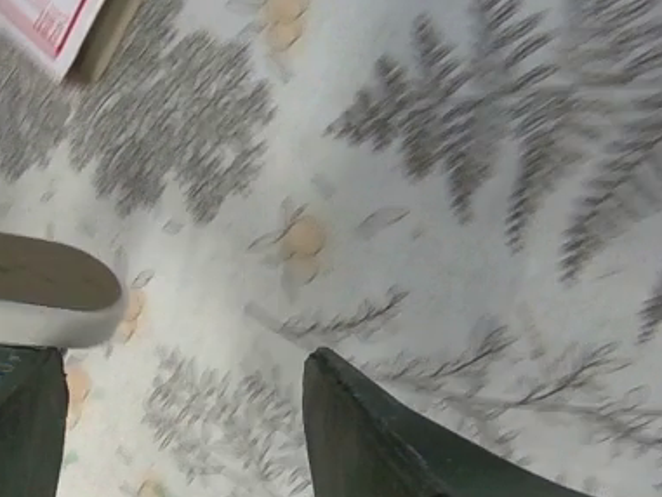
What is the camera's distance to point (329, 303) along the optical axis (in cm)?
19.4

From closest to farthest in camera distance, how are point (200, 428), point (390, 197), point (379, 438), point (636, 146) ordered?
point (379, 438) → point (636, 146) → point (390, 197) → point (200, 428)

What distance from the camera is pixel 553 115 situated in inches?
6.74

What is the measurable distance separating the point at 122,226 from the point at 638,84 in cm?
13.6

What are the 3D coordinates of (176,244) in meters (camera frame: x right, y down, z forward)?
(-0.044, -0.001, 0.211)

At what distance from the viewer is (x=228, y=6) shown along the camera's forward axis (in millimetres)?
200

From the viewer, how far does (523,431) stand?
177mm

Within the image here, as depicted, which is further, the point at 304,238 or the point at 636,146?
the point at 304,238

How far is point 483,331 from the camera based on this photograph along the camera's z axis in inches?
7.05

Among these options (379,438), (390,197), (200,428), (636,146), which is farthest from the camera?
(200,428)

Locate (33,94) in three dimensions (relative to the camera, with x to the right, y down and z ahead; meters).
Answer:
(-0.095, -0.050, 0.230)

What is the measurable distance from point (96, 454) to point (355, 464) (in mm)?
151

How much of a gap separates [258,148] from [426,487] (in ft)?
0.433

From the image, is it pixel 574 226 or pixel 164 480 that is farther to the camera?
pixel 164 480

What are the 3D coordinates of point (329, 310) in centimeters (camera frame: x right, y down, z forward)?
(-0.1, 1.6, 19.4)

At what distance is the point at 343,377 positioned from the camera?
0.123m

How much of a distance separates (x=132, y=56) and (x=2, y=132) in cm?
5.9

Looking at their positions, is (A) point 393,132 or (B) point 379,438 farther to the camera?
(A) point 393,132

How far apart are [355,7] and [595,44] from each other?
0.177ft

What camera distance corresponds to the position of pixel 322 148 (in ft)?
0.631

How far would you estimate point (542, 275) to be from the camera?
6.84 inches

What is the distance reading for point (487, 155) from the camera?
0.580ft

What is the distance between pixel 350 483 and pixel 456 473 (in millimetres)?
25
